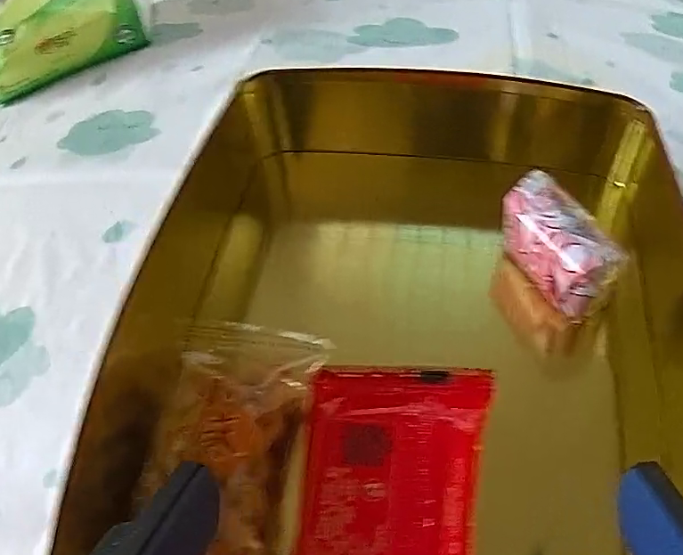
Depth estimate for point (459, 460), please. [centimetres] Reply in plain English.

The camera sees point (459, 460) at a depth of 15.3 centimetres.

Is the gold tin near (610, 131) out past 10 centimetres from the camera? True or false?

True.

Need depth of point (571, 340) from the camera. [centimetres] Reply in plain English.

The camera is separated from point (571, 340) by 19.2 centimetres.

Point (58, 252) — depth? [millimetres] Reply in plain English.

From where the picture was taken, point (58, 252) is about 248 millimetres away.

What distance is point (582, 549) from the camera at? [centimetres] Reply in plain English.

The range from the camera to point (582, 549) is 14.5 centimetres.

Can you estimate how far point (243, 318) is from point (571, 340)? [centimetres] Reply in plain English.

distance from point (571, 340) to point (243, 318) is roughly 12.6 centimetres

